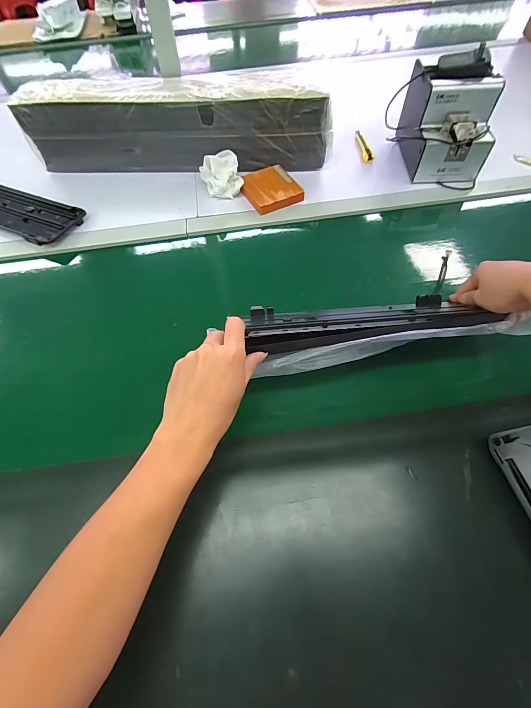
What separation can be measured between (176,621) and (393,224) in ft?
2.74

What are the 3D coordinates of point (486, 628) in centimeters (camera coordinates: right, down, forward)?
(20.3, 25.2, 30.3)

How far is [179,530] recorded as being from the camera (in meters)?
0.35

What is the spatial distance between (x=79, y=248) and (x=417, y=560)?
69.8 cm

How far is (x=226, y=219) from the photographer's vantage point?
2.121 feet

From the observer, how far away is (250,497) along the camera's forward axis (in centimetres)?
37.2

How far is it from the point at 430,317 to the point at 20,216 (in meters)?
0.75

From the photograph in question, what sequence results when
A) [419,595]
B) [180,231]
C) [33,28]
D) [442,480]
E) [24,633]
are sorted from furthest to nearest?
[33,28]
[180,231]
[442,480]
[419,595]
[24,633]

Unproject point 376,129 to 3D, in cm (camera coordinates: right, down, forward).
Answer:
(25.2, -51.0, 74.9)

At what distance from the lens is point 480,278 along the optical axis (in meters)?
0.41

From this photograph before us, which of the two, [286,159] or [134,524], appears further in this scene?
[286,159]

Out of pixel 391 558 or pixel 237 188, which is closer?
pixel 391 558

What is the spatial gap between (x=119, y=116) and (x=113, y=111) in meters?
0.01

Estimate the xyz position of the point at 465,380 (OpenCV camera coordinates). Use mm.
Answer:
(264, 35, 435)

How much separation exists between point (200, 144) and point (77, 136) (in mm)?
253

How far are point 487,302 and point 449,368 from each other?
0.09m

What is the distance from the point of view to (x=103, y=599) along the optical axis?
243mm

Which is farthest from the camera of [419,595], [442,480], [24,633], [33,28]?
[33,28]

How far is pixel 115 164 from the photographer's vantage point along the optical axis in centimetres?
71.5

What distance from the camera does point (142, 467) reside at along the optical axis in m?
0.29

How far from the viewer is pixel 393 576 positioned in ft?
1.06

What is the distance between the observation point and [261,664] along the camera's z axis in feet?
1.00

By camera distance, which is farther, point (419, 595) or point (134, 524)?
point (419, 595)
